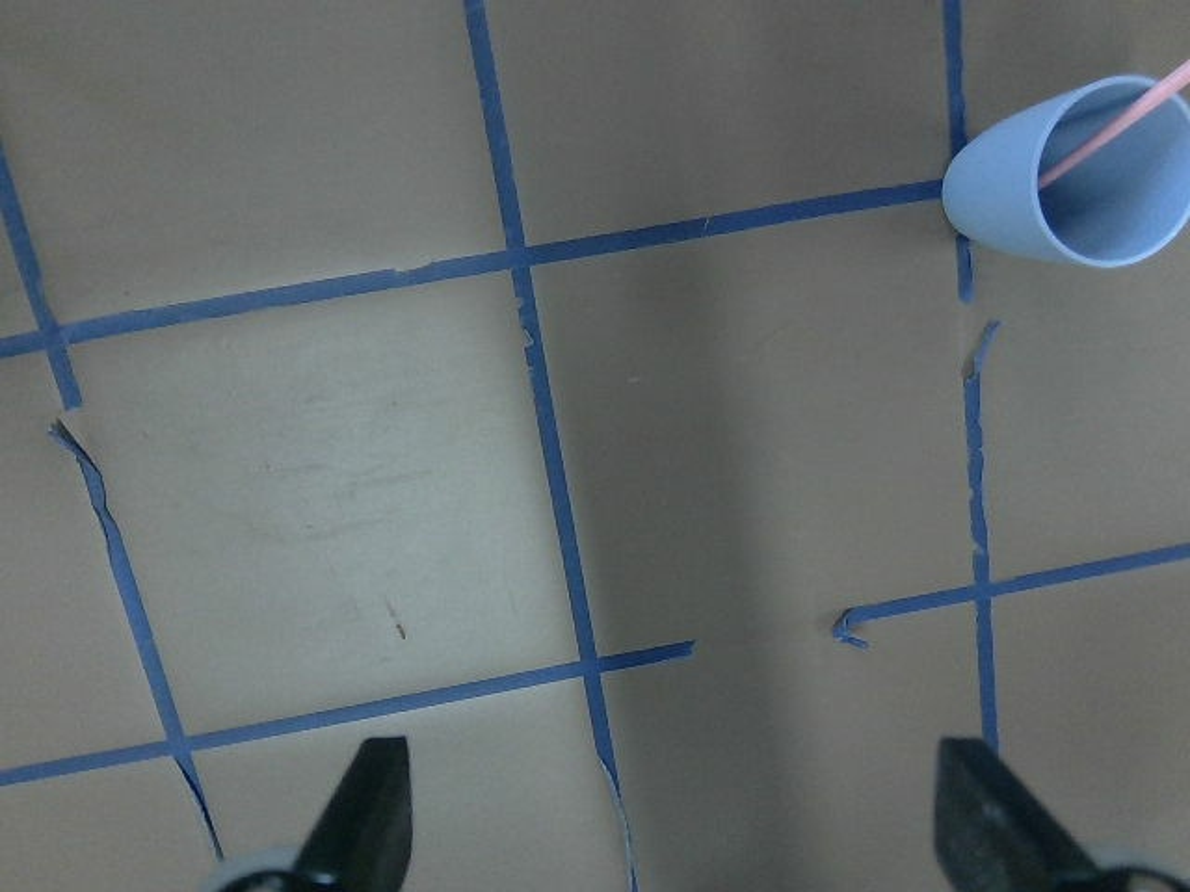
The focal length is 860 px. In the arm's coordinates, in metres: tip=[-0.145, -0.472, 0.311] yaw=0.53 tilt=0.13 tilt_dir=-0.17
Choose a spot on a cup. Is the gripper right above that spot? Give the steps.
Cup: at (1079, 177)
Where the gripper would land: (567, 440)
Gap right in the picture ≈ 0.262 m
Gap up in the picture ≈ 0.131 m
Picture right, in the arm's axes = (cos(yaw), sin(yaw)) = (cos(0.53), sin(0.53)) = (0.863, 0.506)
Picture up, in the arm's axes = (-sin(yaw), cos(yaw)) = (-0.506, 0.863)
Move = gap right * picture right + gap up * picture up = 0.262 * (0.863, 0.506) + 0.131 * (-0.506, 0.863) = (0.160, 0.246) m
Goal = tip + move = (-0.145, -0.472) + (0.160, 0.246) = (0.015, -0.226) m
Length of the move = sqrt(0.160^2 + 0.246^2) = 0.293 m
Lined up (within 0.02 m)? 0.293 >= 0.02, so no
